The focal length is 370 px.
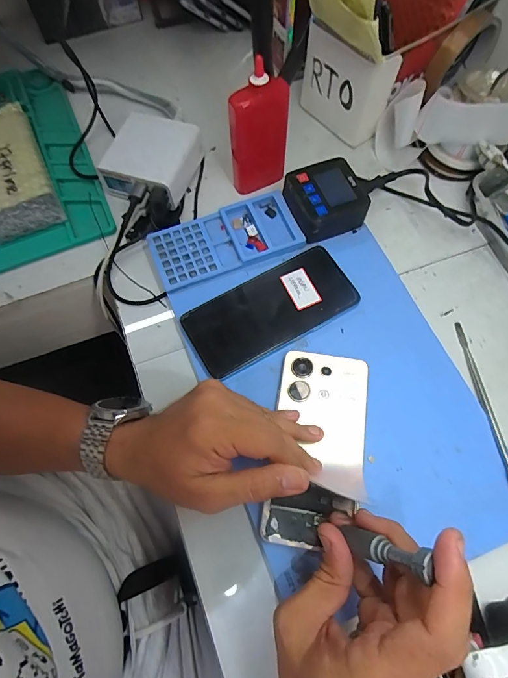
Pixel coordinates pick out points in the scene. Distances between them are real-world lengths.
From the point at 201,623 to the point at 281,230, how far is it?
1.571ft

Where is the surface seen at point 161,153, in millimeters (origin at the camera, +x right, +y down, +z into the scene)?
(-99, -194, 413)

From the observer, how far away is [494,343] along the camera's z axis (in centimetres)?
36.7

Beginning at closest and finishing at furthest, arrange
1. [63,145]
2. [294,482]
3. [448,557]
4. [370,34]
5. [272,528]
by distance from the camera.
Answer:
[448,557]
[294,482]
[272,528]
[370,34]
[63,145]

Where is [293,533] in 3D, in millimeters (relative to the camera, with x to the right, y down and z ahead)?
(30, 151, 278)

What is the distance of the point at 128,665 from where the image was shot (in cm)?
35.5

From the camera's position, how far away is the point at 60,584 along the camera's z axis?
300 millimetres

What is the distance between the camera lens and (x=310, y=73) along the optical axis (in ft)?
1.503

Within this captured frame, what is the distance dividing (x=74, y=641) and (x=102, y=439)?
0.572ft

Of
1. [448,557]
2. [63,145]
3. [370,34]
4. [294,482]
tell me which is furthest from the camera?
[63,145]

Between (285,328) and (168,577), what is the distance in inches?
12.80

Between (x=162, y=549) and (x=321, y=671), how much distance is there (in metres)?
0.312

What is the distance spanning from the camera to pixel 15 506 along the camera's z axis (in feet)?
1.196

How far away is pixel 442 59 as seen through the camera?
0.430 metres

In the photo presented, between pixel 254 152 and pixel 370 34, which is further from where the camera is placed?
pixel 254 152

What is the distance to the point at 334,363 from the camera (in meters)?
0.339

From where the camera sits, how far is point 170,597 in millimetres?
421

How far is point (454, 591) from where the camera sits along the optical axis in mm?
165

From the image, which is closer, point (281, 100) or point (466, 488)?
point (466, 488)

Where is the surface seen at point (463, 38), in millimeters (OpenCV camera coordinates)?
(214, -305, 420)

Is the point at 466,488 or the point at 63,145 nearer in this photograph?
the point at 466,488

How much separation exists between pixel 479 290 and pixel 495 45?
0.289 metres

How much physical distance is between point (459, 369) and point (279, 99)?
0.303 metres
